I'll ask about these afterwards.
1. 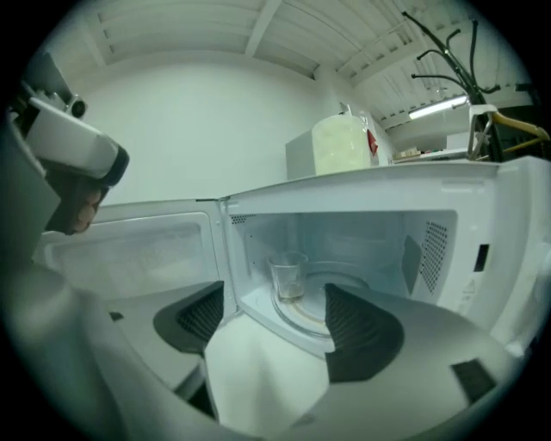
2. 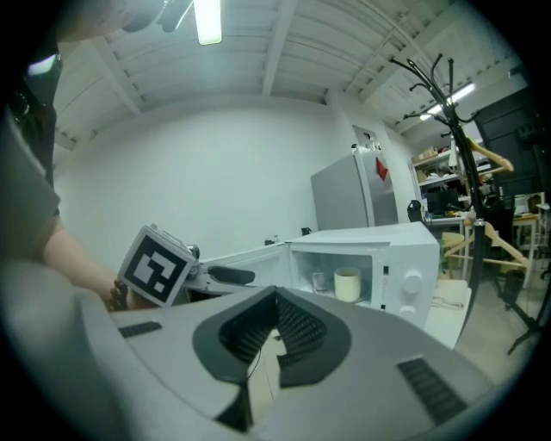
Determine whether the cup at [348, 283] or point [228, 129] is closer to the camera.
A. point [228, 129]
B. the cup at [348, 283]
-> B.
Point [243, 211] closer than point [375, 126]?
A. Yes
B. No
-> A.
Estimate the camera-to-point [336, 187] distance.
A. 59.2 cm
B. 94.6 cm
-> B.
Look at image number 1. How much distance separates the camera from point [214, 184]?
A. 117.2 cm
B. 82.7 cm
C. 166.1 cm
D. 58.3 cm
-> B.
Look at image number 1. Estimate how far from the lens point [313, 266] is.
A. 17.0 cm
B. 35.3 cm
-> B.
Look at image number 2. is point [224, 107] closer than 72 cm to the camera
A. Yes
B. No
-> B.
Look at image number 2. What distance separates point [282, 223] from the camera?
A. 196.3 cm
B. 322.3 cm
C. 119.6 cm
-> C.
